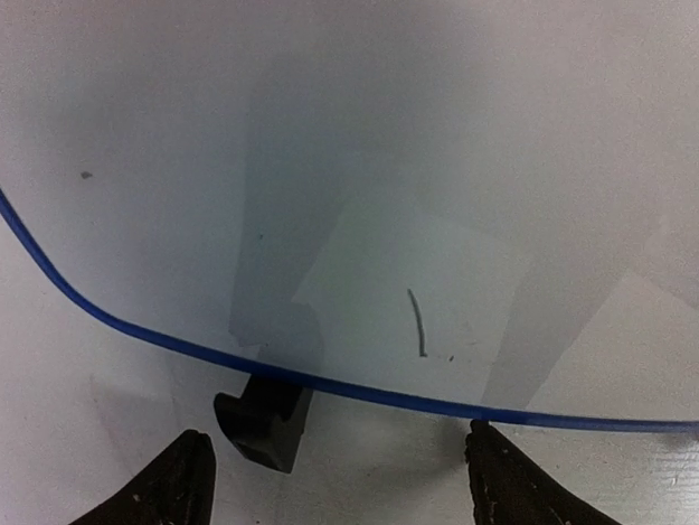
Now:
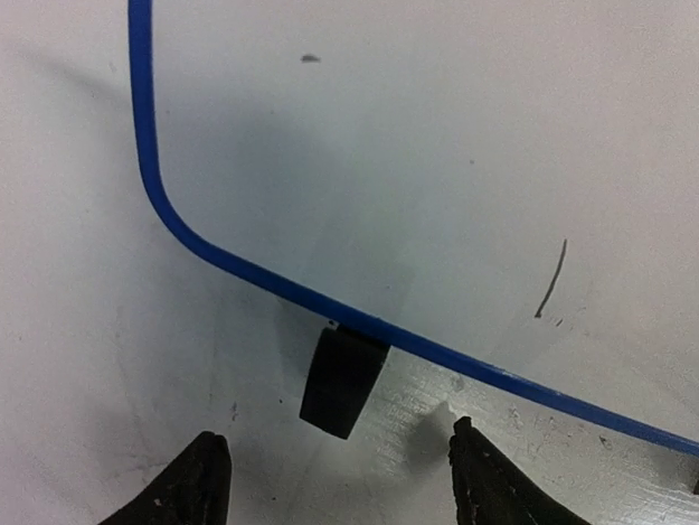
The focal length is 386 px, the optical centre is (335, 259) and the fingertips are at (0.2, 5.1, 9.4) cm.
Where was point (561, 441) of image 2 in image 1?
[544, 443]
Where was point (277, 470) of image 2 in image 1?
[253, 500]
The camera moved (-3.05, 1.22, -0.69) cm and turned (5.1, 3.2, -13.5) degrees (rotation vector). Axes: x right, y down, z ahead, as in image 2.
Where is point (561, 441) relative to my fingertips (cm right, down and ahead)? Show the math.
Match in image 1: (544, 443)
Lens distortion: too large to triangulate
Depth ≈ 9.7 cm
Right of the camera ≈ 7.1 cm
Down from the camera ≈ 5.7 cm
From the fingertips = (right, down, depth) - fingertips = (7.1, 5.7, 9.7) - (0.2, 5.1, 9.4) = (6.9, 0.6, 0.3) cm
Would closing now pinch that exact spot? no
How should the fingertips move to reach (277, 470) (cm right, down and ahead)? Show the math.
Match in image 1: (253, 500)
Lens distortion: too large to triangulate
Depth ≈ 9.8 cm
Right of the camera ≈ -1.7 cm
Down from the camera ≈ 6.0 cm
From the fingertips = (right, down, depth) - fingertips = (-1.7, 6.0, 9.8) - (0.2, 5.1, 9.4) = (-1.9, 0.9, 0.4) cm
Would closing now pinch that exact spot? yes
